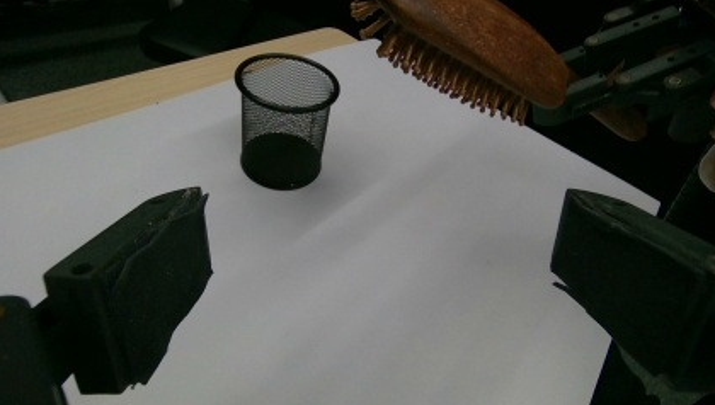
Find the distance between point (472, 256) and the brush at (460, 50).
About 23.2 centimeters.
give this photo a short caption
hairbrush held near a black mesh cup
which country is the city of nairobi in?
Nairobi is in Kenya.
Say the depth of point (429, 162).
About 44.5 centimeters.
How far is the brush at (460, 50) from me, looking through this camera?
About 17.7 centimeters.
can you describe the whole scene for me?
A black wire mesh cup stands on a white sheet covering a light wooden table. At the top right, a dark mechanical gripper seems to be holding a wooden hairbrush with its bristles facing down. Two dark gripper fingers reach in from the left and right edges, and the background is dim.
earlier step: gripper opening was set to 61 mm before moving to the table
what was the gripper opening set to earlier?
61 mm
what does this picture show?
A robot gripper's view of a white-covered table with a black mesh holder on it and a wooden hairbrush held up by another gripper.
